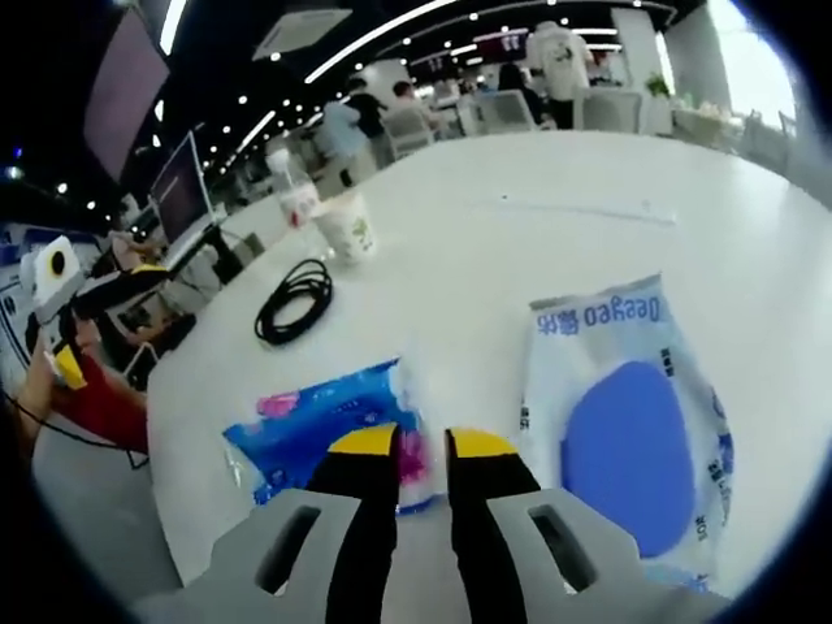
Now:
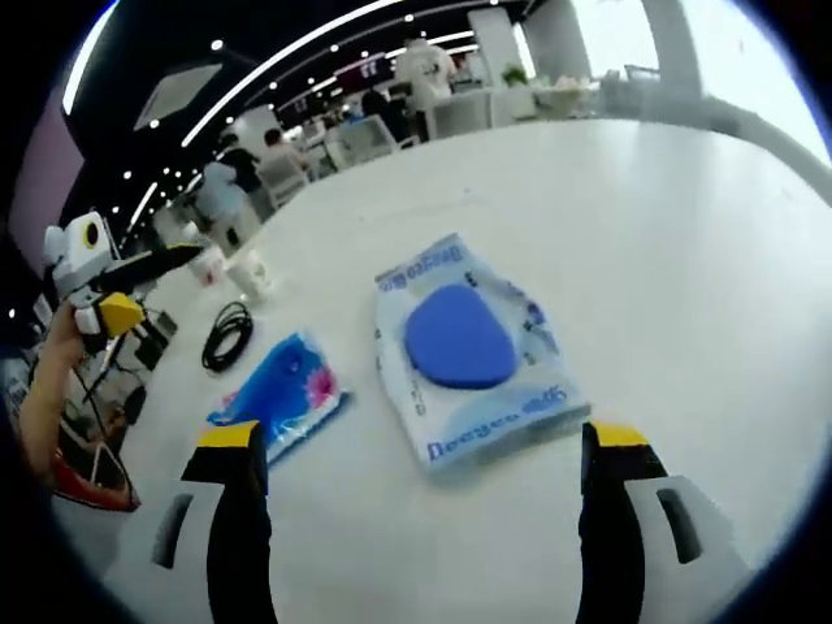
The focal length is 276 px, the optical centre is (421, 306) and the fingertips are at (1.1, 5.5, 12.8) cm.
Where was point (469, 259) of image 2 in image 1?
[670, 327]
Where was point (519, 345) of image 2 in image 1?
[698, 501]
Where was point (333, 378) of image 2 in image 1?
[431, 455]
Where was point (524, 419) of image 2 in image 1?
out of view
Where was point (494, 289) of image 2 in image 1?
[693, 394]
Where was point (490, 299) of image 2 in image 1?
[686, 407]
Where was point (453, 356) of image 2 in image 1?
[624, 493]
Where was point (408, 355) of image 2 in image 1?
[562, 470]
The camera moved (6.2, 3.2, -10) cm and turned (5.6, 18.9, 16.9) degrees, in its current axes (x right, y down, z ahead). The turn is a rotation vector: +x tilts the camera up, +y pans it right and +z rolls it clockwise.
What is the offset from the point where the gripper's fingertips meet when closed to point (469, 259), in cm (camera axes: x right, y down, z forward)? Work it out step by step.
In image 1: (670, 327)
Lens distortion: too large to triangulate
Depth by eye ≈ 26.5 cm
Right of the camera ≈ 4.7 cm
Down from the camera ≈ -4.7 cm
Offset = (right, down, depth) - fingertips = (4.7, -4.7, 26.5) - (1.1, 5.5, 12.8) = (3.6, -10.2, 13.7) cm
Would closing now pinch that exact spot? no
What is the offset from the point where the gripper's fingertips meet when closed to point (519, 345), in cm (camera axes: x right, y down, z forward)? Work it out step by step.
In image 1: (698, 501)
Lens distortion: too large to triangulate
Depth by eye ≈ 18.8 cm
Right of the camera ≈ 7.0 cm
Down from the camera ≈ 2.8 cm
Offset = (right, down, depth) - fingertips = (7.0, 2.8, 18.8) - (1.1, 5.5, 12.8) = (5.9, -2.7, 6.0) cm
Would closing now pinch that exact spot? no
